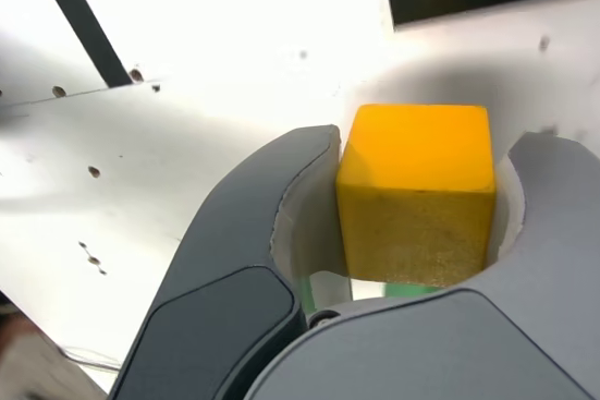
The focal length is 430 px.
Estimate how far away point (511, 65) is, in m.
0.223
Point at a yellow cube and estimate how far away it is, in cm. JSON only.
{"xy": [415, 242], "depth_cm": 11.3}
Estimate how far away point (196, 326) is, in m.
0.067
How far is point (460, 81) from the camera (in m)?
0.234
